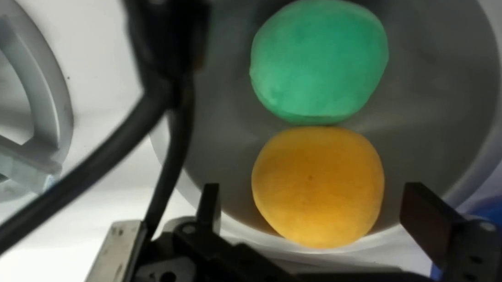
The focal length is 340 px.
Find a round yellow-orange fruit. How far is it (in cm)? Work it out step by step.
Position in the image: (317, 176)
Endpoints: (252, 187), (383, 187)
Span in the image = 383 − 252 = 131 px
Real span ≈ 6.1 cm
Distance = focal length × real span / span in the image = 340 × 6.1 / 131 = 15.8 cm
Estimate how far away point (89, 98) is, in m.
0.158
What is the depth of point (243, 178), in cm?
18.0
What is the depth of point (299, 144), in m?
0.153
